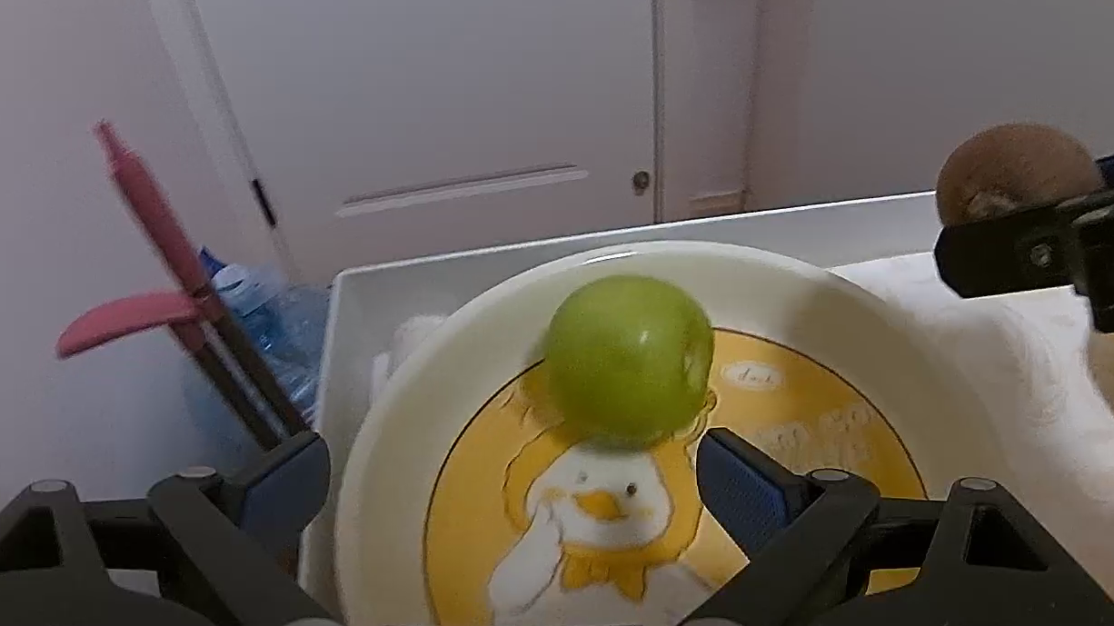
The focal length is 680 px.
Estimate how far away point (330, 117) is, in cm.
113.5
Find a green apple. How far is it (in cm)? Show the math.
Pixel: (631, 344)
Endpoints: (544, 346), (710, 369)
Size in pixels = sqrt((710 - 544)^2 + (369 - 346)^2) = 168 px
Physical size: about 5.4 cm
Depth = focal length * physical size / size in pixels = 680 * 5.4 / 168 = 21.9 cm
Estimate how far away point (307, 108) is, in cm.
111.6
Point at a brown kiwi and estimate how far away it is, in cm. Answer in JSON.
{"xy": [1009, 167], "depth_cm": 13.2}
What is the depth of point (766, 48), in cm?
108.2
